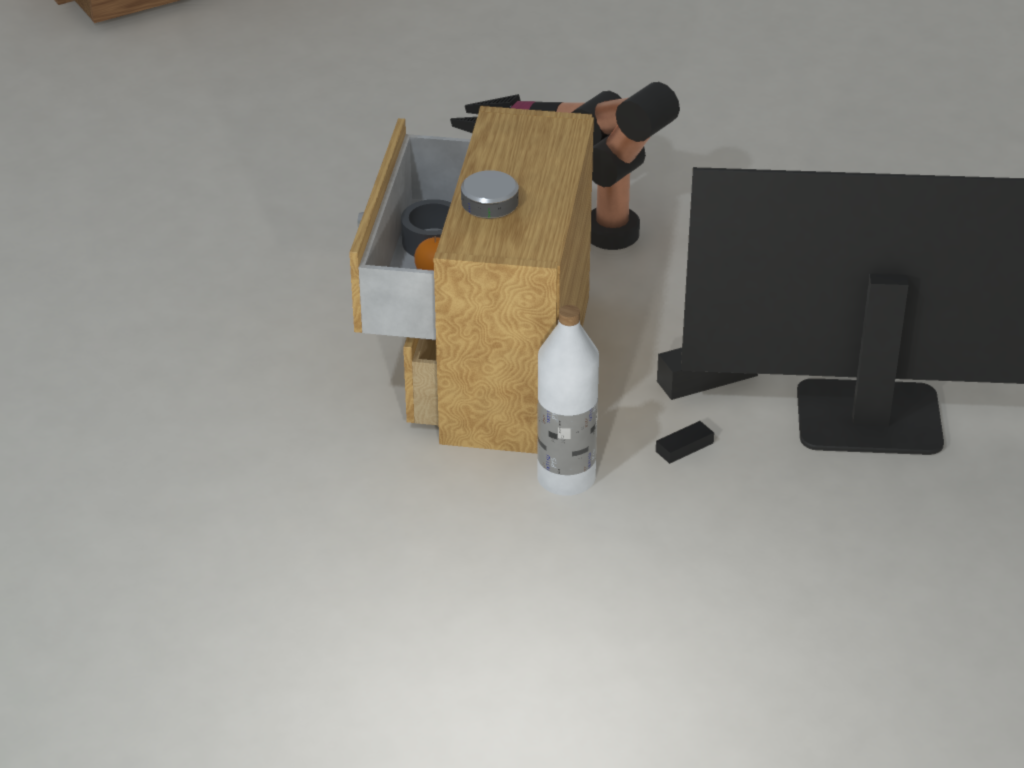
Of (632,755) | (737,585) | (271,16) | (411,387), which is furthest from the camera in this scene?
(271,16)

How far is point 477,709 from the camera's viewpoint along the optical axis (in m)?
2.874

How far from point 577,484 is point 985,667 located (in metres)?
0.656

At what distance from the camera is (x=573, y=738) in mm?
2833

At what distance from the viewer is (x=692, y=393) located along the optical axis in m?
3.398

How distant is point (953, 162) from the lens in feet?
12.879

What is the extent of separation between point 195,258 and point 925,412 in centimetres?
126.6

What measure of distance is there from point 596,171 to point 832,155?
549 mm

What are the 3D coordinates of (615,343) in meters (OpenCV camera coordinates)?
(0.169, -0.066, 3.502)

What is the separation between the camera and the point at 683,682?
114.63 inches

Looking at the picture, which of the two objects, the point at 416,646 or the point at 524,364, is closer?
the point at 416,646

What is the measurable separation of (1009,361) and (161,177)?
1.566 meters

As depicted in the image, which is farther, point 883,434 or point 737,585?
point 883,434

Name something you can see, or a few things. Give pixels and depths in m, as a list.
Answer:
- can (489,194): 3.152 m
- monitor (857,293): 3.199 m

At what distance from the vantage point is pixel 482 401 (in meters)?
3.238

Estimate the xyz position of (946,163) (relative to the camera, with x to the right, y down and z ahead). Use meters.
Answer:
(0.794, -0.403, 3.923)

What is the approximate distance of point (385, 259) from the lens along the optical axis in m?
3.314

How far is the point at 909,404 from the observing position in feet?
11.029
